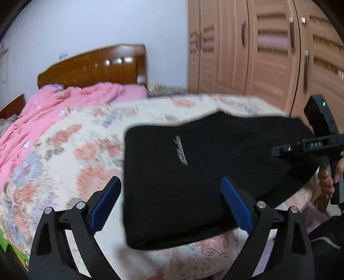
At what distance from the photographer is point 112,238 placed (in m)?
0.123

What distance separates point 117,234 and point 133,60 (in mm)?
1749

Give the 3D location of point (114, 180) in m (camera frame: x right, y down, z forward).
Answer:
(-0.048, 0.032, 0.103)

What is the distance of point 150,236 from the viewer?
0.345 feet

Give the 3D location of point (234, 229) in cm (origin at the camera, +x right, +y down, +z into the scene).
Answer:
(8.4, 11.6, 13.4)

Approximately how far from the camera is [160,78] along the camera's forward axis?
5.632ft

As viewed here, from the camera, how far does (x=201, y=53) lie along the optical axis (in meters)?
1.227

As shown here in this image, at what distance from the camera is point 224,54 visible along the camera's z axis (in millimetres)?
871

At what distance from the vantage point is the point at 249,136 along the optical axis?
251 millimetres

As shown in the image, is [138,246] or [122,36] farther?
[122,36]

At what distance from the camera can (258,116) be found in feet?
1.150

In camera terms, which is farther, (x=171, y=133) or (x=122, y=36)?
(x=122, y=36)

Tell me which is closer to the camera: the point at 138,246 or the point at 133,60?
the point at 138,246

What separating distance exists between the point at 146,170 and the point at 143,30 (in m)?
1.903

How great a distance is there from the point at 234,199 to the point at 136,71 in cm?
175.7

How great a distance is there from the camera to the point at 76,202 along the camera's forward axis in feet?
0.519

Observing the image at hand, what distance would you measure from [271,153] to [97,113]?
0.572 metres
